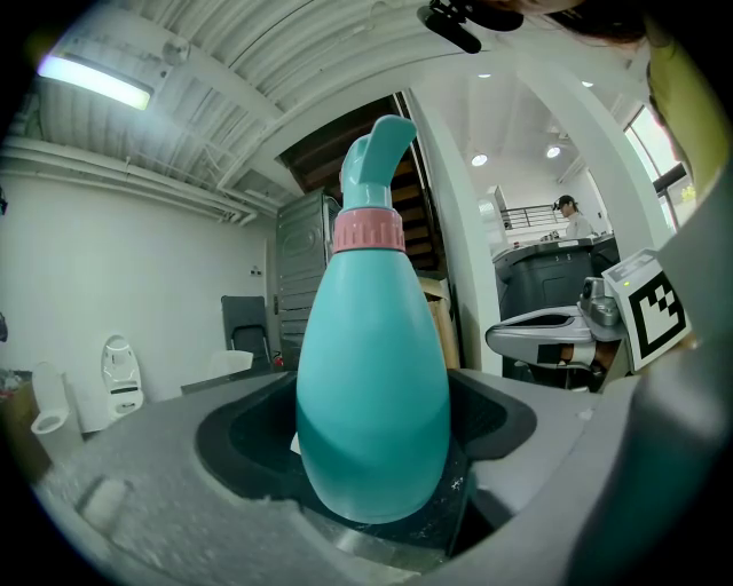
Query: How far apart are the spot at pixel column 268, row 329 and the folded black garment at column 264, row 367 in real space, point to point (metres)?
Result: Not in view
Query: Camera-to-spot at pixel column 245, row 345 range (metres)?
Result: 1.93
